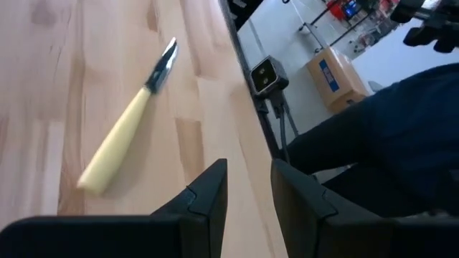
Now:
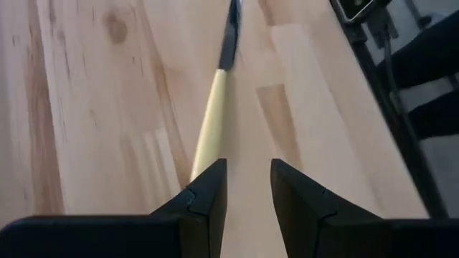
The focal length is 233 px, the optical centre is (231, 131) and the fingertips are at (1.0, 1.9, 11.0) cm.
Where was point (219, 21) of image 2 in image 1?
[154, 55]
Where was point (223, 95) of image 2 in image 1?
[141, 111]
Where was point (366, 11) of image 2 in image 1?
[270, 90]
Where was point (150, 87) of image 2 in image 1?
[62, 79]
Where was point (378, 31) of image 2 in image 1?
[276, 106]
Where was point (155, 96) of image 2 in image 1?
[64, 89]
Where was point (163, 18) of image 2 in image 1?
[100, 30]
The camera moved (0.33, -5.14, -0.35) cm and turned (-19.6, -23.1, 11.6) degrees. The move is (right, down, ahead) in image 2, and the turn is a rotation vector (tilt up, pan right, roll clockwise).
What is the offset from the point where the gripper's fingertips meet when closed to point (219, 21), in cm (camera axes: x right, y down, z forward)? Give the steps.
In image 1: (154, 55)
Lens distortion: small
Corrected for the turn = (154, 55) rotated by (19.6, 23.1, -11.6) degrees = (222, -29)
Shift in y = -29 - 21 = -50 px
Pixels from centre = -29 - 131 = -160 px
Depth = (focal length · move down - pixels from centre · move ahead) / shift = (233 · (-5.14) - (-160) · (-0.35)) / (-50) = (-1197.62 - 56) / (-50) = -1253.62 / (-50) = 25.1 cm
Right of the camera = (x - centre x) · depth / focal length = (219 - 231) · 25.1 / 233 = -1.3 cm
Down from the camera = (y - centre y) · depth / focal length = (21 - 131) · 25.1 / 233 = -11.8 cm
From the fingertips = (right, down, depth) - fingertips = (-1.3, -11.8, 25.1) - (1.0, 1.9, 11.0) = (-2.3, -13.7, 14.1) cm
Would closing now pinch that exact spot? no
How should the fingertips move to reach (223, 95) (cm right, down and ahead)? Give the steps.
In image 1: (141, 111)
Lens distortion: small
Corrected for the turn = (141, 111) rotated by (19.6, 23.1, -11.6) degrees = (226, 39)
Shift in y = 39 - 95 = -56 px
Pixels from centre = 39 - 131 = -92 px
Depth = (focal length · move down - pixels from centre · move ahead) / shift = (233 · (-5.14) - (-92) · (-0.35)) / (-56) = (-1197.62 - 32.2) / (-56) = -1229.82 / (-56) = 22.0 cm
Right of the camera = (x - centre x) · depth / focal length = (223 - 231) · 22.0 / 233 = -0.8 cm
Down from the camera = (y - centre y) · depth / focal length = (95 - 131) · 22.0 / 233 = -3.4 cm
From the fingertips = (right, down, depth) - fingertips = (-0.8, -3.4, 22.0) - (1.0, 1.9, 11.0) = (-1.8, -5.3, 11.0) cm
Would closing now pinch that exact spot? no
